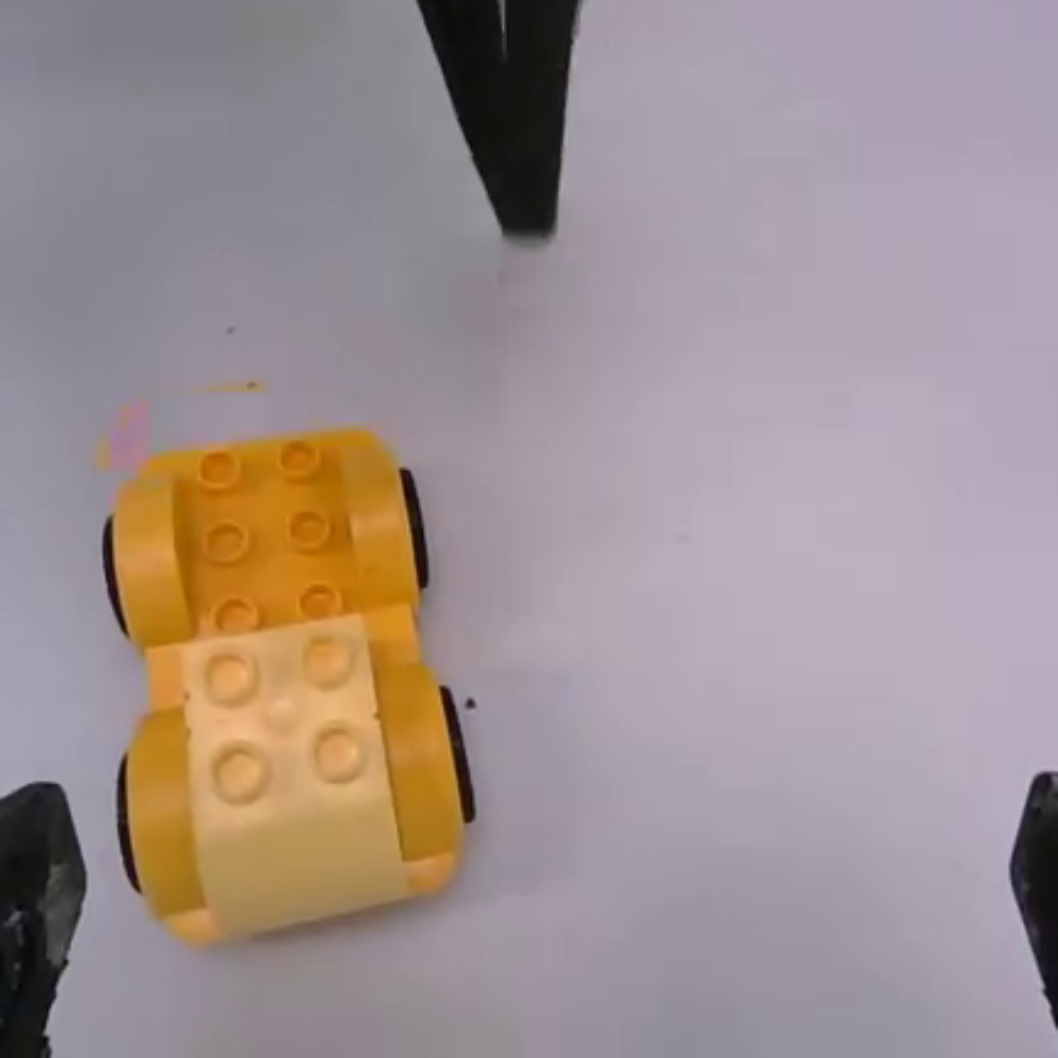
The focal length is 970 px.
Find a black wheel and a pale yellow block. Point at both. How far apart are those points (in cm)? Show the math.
Black wheel: pixel (407, 481), depth ≈ 20.3 cm
Pale yellow block: pixel (287, 770), depth ≈ 15.6 cm
Gap in the image plane ≈ 4.9 cm
Depth gap = 20.3 - 15.6 = 4.7 cm
Total distance = √(gap in the image plane² + depth gap²) = √(4.9² + 4.7²) = 6.8 cm
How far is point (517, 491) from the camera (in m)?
0.227
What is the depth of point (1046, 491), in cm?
24.5
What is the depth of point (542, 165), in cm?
16.8
